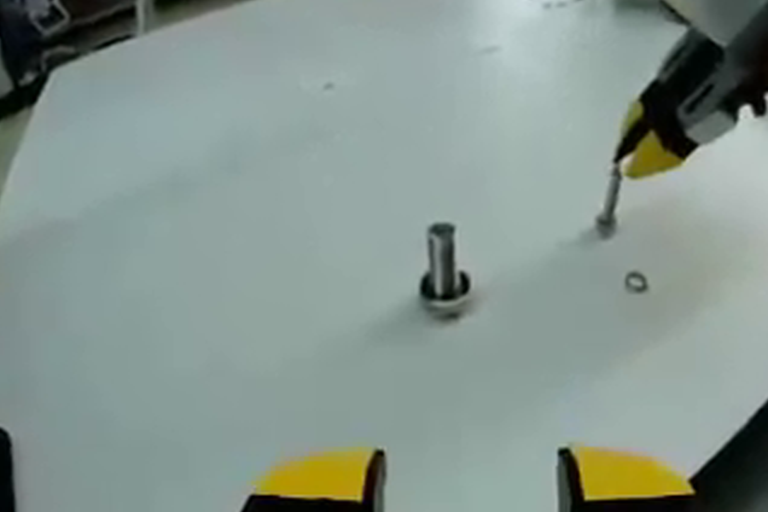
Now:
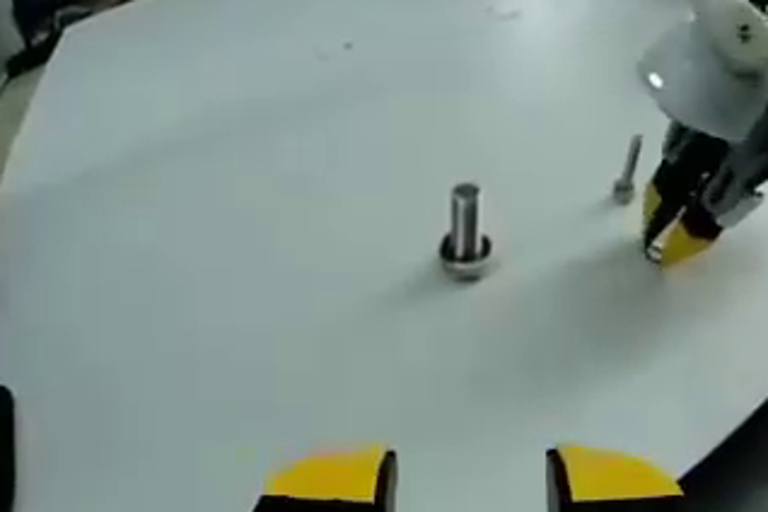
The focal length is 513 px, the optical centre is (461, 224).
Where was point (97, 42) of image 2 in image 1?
[85, 83]
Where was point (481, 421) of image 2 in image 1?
[470, 448]
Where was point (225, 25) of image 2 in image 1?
[209, 66]
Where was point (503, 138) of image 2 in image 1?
[483, 172]
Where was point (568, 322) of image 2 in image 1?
[552, 349]
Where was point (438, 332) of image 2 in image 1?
[424, 364]
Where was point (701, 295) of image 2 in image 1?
[683, 316]
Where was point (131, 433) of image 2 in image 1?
[129, 469]
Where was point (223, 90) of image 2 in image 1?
[209, 132]
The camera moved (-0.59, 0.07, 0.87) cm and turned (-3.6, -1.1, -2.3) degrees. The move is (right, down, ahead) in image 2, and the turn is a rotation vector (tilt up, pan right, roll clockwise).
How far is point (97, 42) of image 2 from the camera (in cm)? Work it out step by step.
Same point in image 1: (85, 83)
Lens distortion: too large to triangulate
Depth ≈ 71.6 cm
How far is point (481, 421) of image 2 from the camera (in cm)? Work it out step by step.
Same point in image 1: (470, 448)
Lens distortion: too large to triangulate
Depth ≈ 27.7 cm
